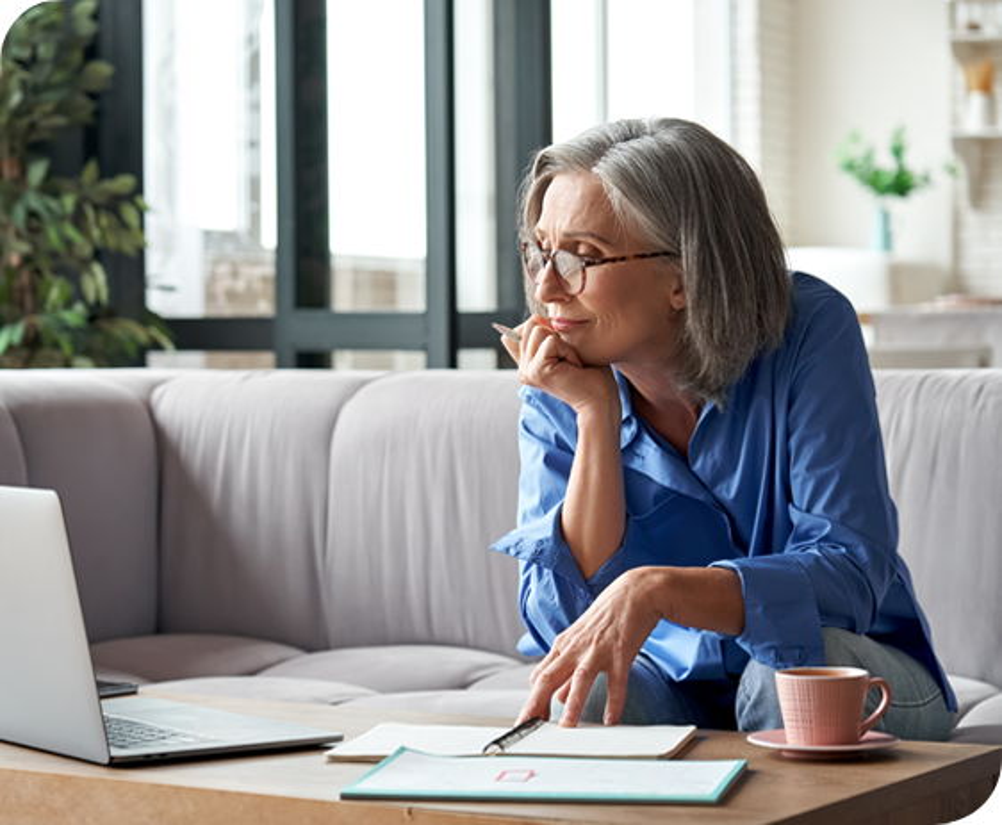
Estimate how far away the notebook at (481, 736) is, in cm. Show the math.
Endpoints: (346, 741), (692, 738)
True size ≈ 33.6 cm
Size in pixels = √((692 − 346)² + (741 − 738)²) = 346 px
Focal length ≈ 2400 px
Depth = focal length × true size ÷ size in pixels = 2400 × 33.6 ÷ 346 = 233.1 cm
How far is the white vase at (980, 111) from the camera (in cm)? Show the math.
Endpoints: (978, 90), (978, 131)
True size ≈ 18.6 cm
Size in pixels = 131 − 90 = 41 px
Depth = focal length × true size ÷ size in pixels = 2400 × 18.6 ÷ 41 = 1088.8 cm
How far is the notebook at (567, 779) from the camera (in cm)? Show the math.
Endpoints: (365, 774), (738, 779)
True size ≈ 33.8 cm
Size in pixels = √((738 − 365)² + (779 − 774)²) = 373 px
Depth = focal length × true size ÷ size in pixels = 2400 × 33.8 ÷ 373 = 217.5 cm
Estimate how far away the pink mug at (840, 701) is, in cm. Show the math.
Endpoints: (779, 701), (891, 701)
True size ≈ 10.6 cm
Size in pixels = 891 − 779 = 112 px
Depth = focal length × true size ÷ size in pixels = 2400 × 10.6 ÷ 112 = 227.1 cm
